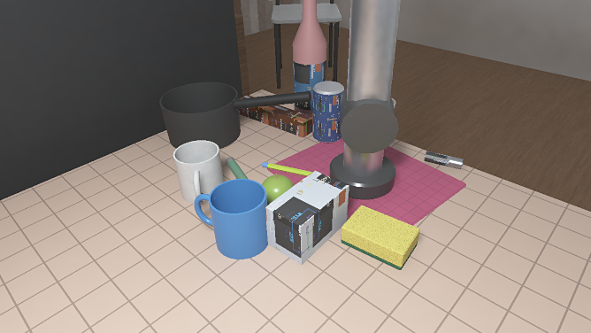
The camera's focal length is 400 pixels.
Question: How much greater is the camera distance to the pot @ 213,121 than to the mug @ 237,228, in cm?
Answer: 26.0

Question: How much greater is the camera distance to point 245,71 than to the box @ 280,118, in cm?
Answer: 123.1

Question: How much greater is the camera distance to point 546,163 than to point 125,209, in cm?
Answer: 118.4

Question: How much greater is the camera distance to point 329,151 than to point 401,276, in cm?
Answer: 28.2

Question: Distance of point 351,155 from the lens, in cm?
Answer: 69.8

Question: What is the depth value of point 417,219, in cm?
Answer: 66.8

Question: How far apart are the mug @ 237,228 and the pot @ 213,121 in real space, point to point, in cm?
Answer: 32.9

